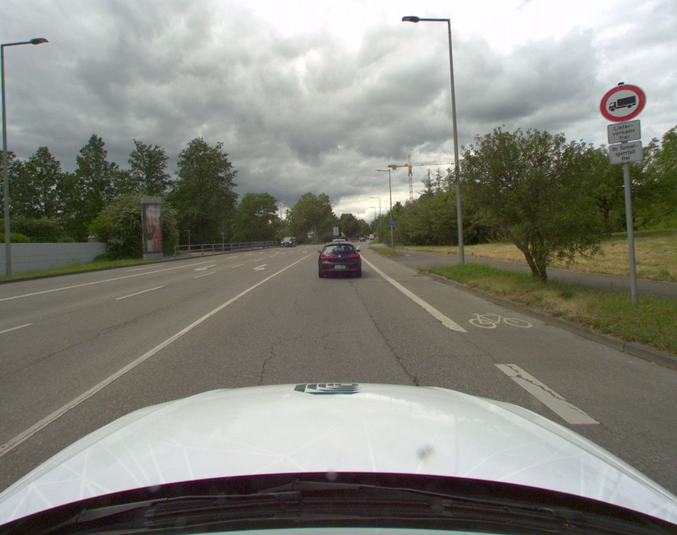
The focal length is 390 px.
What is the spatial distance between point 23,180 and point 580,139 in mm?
67688

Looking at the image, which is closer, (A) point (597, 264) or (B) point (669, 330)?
(B) point (669, 330)

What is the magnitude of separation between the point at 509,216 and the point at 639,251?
399 inches

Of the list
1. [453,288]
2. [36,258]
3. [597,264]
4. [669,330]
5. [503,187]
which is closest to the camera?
[669,330]

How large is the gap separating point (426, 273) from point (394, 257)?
44.9 ft

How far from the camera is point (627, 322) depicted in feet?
19.5

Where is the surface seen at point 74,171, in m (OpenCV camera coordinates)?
(-37.59, -13.54, 52.85)

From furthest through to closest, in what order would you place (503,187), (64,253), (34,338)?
(64,253) > (503,187) > (34,338)

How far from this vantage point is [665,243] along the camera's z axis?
16431 millimetres

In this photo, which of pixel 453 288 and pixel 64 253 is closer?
pixel 453 288

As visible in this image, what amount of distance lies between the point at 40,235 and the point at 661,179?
46.0m

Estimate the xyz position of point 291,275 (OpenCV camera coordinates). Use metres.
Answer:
(-2.09, 0.32, 16.88)

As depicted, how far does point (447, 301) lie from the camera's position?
9.42 metres

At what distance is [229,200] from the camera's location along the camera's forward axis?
48787 mm

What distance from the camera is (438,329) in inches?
263

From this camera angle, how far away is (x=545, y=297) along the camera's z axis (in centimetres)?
807

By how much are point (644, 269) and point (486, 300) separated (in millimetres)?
6566

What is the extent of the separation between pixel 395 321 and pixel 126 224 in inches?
1265

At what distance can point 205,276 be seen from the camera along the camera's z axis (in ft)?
56.0

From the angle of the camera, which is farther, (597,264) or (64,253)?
(64,253)

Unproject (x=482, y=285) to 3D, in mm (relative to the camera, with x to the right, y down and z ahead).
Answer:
(3741, 440, 10491)

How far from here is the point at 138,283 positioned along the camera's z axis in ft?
48.2

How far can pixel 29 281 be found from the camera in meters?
15.6
